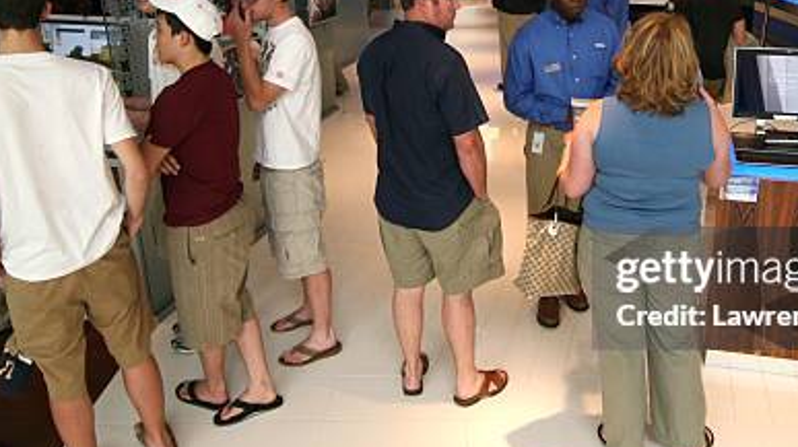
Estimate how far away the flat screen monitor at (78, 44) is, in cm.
338.3
